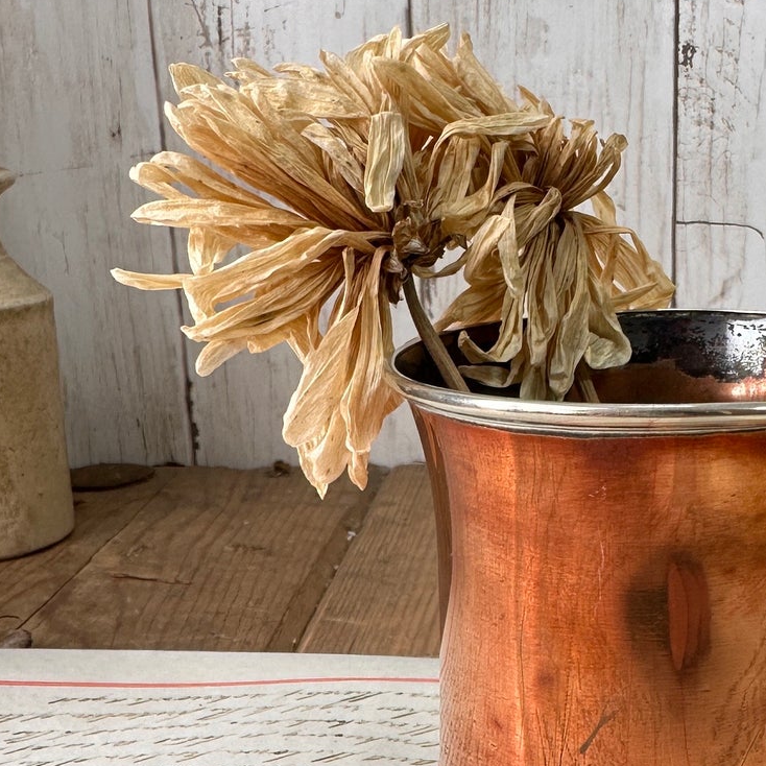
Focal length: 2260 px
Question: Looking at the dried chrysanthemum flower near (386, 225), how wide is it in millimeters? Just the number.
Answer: 85

